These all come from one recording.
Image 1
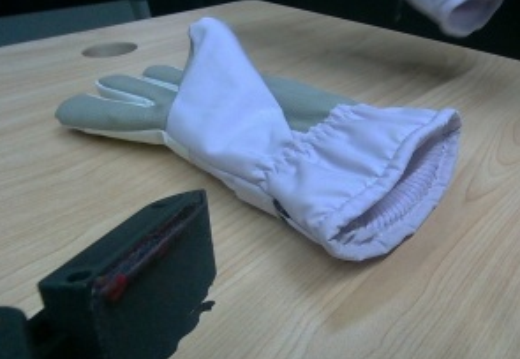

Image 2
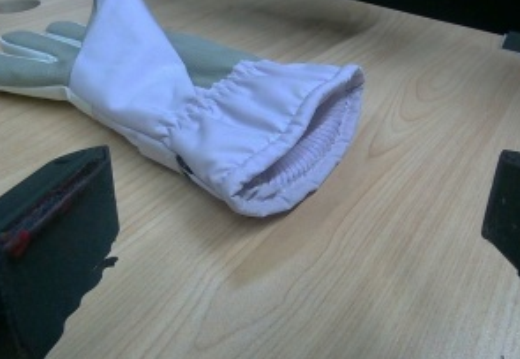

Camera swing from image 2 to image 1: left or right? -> left
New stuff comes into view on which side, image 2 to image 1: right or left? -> left
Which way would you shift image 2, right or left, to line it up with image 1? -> right
